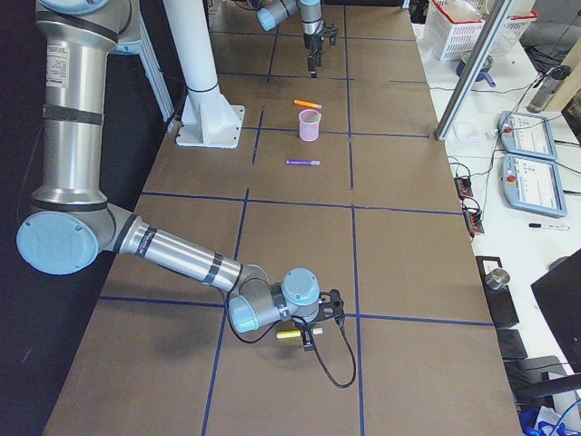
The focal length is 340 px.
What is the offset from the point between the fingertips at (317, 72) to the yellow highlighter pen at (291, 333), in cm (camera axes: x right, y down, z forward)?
-11.1, 94.8, -45.8
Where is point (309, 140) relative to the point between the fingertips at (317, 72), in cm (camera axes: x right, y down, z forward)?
-3.4, 28.8, 0.9
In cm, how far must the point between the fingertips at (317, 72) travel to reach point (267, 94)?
30.2
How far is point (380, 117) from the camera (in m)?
1.526
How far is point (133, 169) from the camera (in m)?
1.406
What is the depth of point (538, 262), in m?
1.221
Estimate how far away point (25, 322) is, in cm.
86.4
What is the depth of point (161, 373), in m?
0.914
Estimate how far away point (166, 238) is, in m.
0.763
